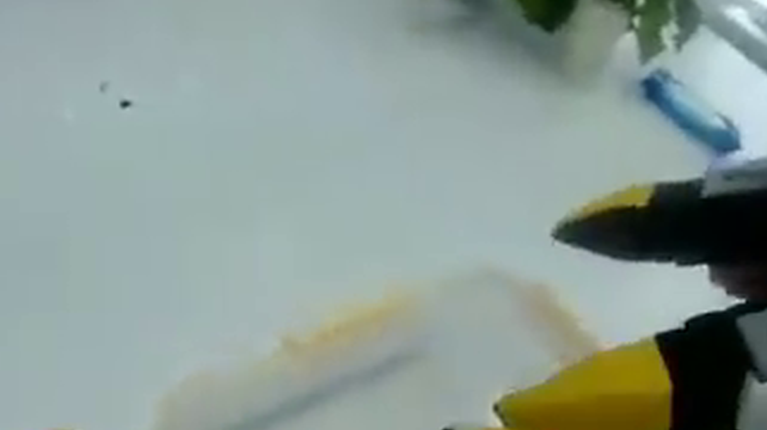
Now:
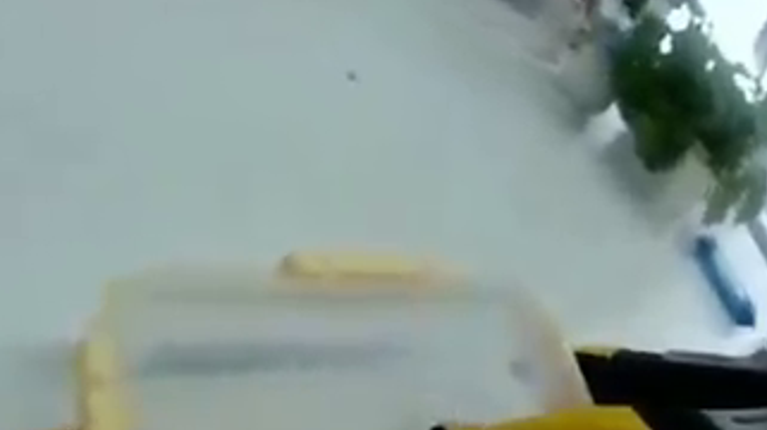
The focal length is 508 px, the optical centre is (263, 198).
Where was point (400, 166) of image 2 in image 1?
[174, 176]
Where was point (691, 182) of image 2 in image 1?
[600, 24]
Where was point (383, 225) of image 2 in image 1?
[143, 252]
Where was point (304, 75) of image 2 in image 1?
[76, 126]
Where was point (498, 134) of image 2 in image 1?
[325, 80]
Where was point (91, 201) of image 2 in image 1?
out of view
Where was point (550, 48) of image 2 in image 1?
out of view
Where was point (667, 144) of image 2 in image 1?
out of view
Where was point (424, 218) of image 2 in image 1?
[197, 223]
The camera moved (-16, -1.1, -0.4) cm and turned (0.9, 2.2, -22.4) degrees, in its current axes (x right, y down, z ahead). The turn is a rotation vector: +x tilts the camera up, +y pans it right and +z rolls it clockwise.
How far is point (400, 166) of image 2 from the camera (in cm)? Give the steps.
In image 1: (174, 176)
Lens distortion: small
With the camera's turn undone = (174, 176) rotated by (-0.9, -2.2, 22.4) degrees = (168, 147)
Parallax in x = 168 - 400 = -232 px
Pixels from centre = 168 - 263 = -95 px
Depth = (focal length * move right - pixels from centre * move ahead) / parallax = (508 * (-16) - (-95) * (-0.4)) / (-232) = (-8128 - 38) / (-232) = -8166 / (-232) = 35.2 cm
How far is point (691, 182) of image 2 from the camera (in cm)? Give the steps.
In image 1: (600, 24)
Lens distortion: too large to triangulate
Depth ~ 53.2 cm
